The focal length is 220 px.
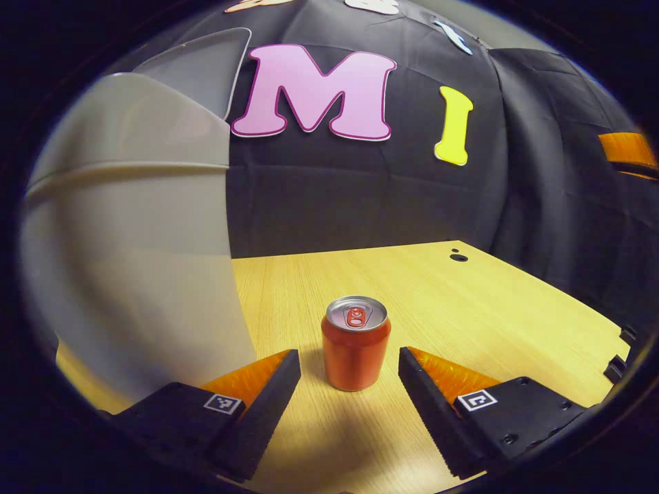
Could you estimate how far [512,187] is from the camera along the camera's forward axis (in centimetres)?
61.1

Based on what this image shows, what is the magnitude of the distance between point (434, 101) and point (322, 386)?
75.6cm

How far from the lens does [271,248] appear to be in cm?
56.3

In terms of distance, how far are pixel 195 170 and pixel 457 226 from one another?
0.777 m

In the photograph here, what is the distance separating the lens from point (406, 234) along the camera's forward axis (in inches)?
25.31

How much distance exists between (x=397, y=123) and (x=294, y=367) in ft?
1.940

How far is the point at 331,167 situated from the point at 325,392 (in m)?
0.497

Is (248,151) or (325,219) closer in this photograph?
(248,151)

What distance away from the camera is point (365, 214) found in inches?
22.67

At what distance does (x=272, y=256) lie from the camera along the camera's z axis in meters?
0.574

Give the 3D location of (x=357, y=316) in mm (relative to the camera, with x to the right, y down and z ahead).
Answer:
(25, 73, 191)

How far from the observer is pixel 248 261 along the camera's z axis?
546 millimetres

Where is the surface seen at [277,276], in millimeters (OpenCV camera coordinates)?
(-117, 75, 477)

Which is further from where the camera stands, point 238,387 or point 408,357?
point 408,357

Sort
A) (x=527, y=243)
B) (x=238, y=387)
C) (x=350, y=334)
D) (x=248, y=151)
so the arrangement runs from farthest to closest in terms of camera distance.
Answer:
(x=527, y=243) > (x=248, y=151) > (x=350, y=334) > (x=238, y=387)

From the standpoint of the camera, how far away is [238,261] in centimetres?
54.4

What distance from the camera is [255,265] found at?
0.526 m
